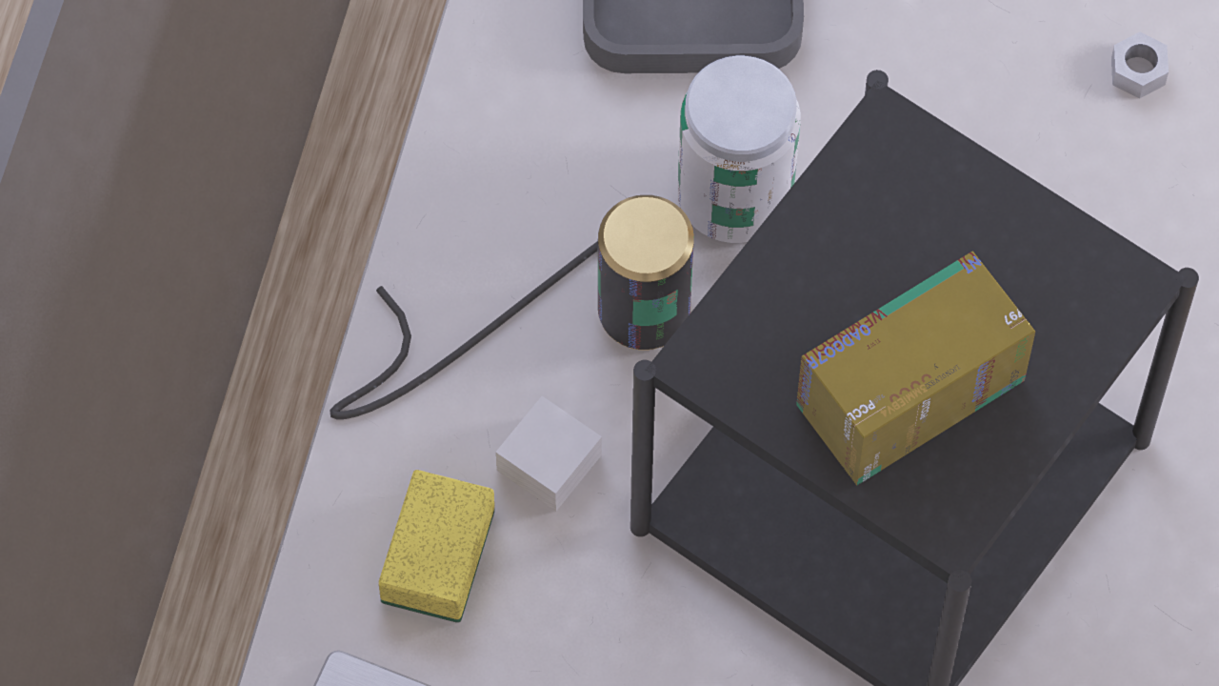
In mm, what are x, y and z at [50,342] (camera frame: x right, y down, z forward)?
(-408, 0, 3158)

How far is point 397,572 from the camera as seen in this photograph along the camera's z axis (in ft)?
9.678

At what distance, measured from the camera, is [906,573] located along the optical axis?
2972mm

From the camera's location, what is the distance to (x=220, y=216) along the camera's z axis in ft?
12.059

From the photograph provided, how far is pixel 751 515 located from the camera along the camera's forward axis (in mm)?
2990

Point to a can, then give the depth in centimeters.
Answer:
(644, 271), 295.1 centimeters

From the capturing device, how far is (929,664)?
115.93 inches

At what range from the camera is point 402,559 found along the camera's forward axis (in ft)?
9.690

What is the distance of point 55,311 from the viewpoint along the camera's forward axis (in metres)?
3.150

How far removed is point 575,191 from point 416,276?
13.2 cm

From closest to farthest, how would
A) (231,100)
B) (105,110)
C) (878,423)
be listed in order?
(878,423)
(105,110)
(231,100)

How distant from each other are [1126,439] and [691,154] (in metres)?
0.363

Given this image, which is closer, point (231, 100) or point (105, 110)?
point (105, 110)

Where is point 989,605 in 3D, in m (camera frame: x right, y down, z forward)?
(0.260, 0.180, 2.963)

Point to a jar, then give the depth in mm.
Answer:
[736,147], 2970 mm

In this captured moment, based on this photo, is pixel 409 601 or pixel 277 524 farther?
pixel 277 524

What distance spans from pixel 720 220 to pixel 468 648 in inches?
14.06

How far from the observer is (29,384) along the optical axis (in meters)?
3.119

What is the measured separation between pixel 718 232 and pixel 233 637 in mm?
885
